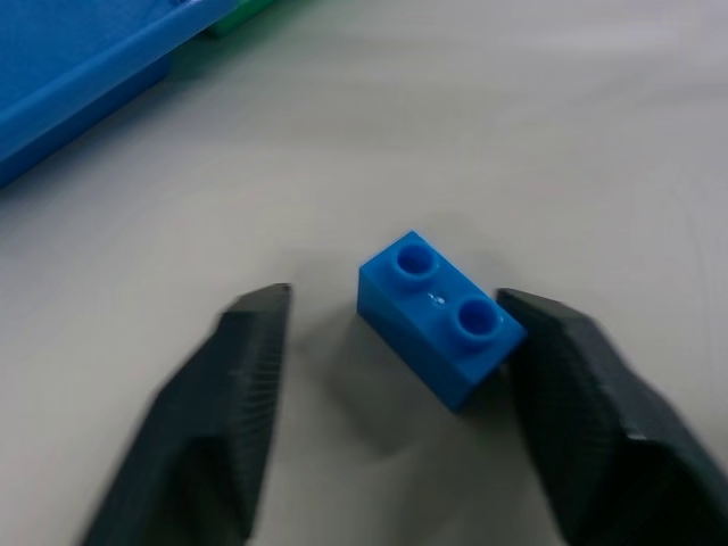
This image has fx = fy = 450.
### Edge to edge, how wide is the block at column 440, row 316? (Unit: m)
0.032

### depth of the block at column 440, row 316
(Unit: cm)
8.5

